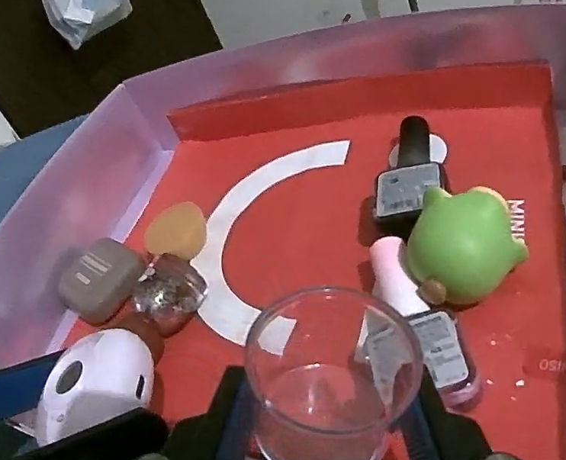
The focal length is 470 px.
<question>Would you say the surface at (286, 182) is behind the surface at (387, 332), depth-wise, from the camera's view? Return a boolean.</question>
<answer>True</answer>
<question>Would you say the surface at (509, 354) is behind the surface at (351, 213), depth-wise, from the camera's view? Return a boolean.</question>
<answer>False</answer>
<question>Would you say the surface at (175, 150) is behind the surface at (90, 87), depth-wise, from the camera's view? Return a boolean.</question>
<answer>False</answer>
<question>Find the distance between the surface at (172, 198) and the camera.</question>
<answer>Roughly 30.5 centimetres.</answer>
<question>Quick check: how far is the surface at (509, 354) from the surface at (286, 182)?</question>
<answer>Around 16.2 centimetres, point to point.</answer>
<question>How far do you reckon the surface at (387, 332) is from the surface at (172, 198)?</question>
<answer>About 22.0 centimetres, straight-line.</answer>
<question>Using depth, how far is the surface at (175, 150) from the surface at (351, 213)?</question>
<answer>Straight line: 17.3 centimetres.</answer>
